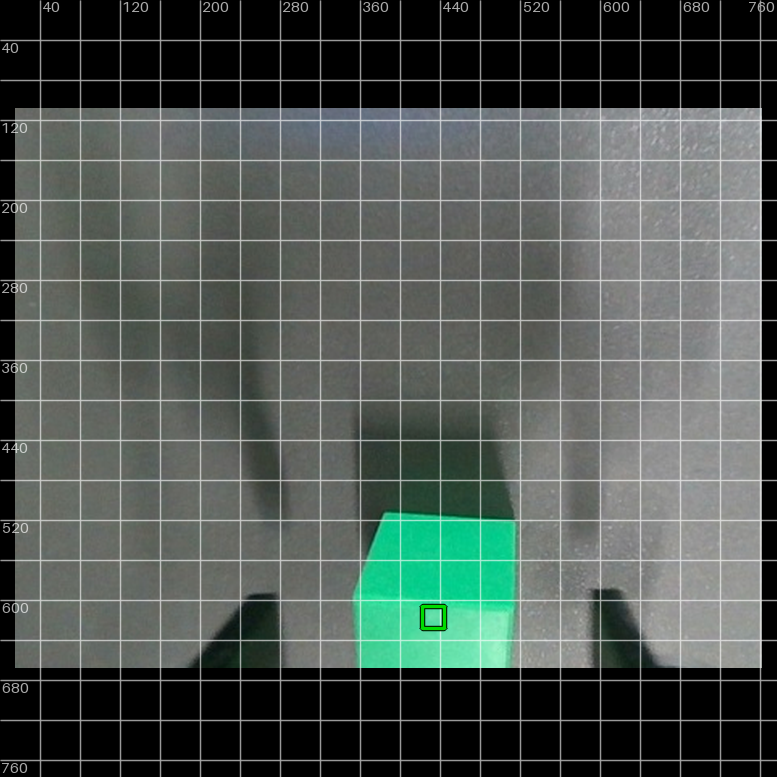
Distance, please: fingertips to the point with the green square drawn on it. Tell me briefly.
It measures 0.036 metres.
